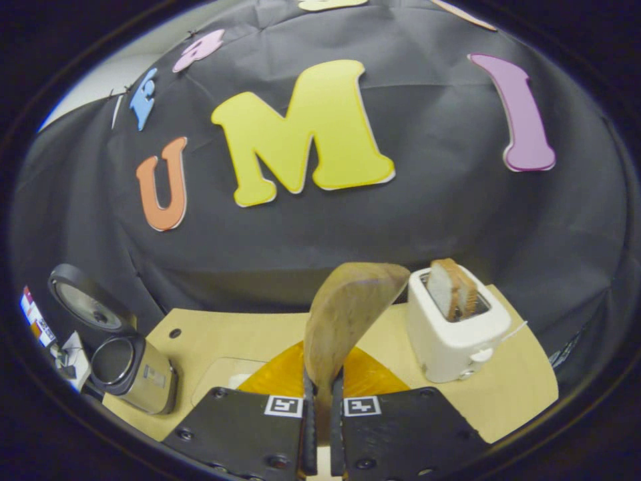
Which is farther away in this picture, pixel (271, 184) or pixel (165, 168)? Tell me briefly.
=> Pixel (165, 168) is more distant.
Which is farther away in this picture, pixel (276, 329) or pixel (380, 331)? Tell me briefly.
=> Pixel (276, 329) is more distant.
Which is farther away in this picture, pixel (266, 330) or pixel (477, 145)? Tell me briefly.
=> Pixel (266, 330) is more distant.
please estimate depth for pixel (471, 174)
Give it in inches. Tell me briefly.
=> 12.1 in or so.
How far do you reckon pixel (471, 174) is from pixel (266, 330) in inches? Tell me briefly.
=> Approximately 24.8 in.
